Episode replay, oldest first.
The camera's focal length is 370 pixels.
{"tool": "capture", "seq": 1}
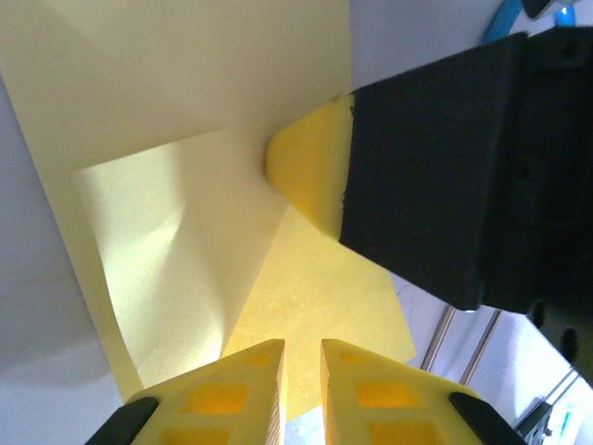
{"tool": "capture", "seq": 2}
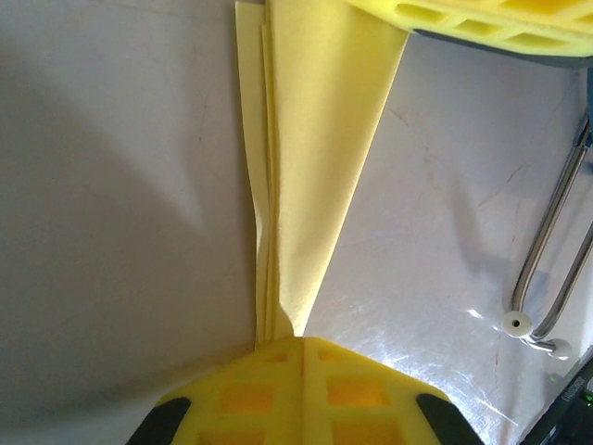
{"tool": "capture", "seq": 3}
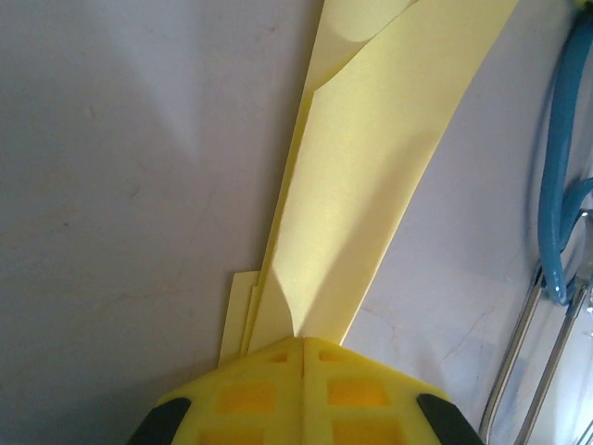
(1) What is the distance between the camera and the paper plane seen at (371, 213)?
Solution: about 4.0 inches
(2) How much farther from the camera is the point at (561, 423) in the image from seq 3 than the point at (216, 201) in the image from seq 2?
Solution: 9.8 inches
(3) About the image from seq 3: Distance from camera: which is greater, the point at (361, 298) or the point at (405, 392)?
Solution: the point at (361, 298)
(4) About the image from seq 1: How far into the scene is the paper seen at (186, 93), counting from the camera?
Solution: about 3.8 inches
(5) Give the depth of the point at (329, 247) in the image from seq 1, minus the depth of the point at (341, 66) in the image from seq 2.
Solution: 2.5 inches
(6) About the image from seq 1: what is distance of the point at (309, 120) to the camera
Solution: about 3.8 inches
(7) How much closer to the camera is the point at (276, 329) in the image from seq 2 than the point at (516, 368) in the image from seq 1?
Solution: 9.6 inches
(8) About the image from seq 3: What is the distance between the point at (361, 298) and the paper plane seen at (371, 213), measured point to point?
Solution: about 1.0 inches
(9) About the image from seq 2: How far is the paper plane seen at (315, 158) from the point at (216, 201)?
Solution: about 1.0 inches
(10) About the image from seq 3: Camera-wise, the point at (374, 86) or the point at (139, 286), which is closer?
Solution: the point at (139, 286)
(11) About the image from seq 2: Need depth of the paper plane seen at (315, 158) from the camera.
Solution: about 3.2 inches
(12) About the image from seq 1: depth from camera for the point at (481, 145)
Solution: about 2.9 inches
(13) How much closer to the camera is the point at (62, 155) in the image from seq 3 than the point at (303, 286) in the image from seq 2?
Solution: 1.4 inches
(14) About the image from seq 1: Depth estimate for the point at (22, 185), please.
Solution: about 3.2 inches
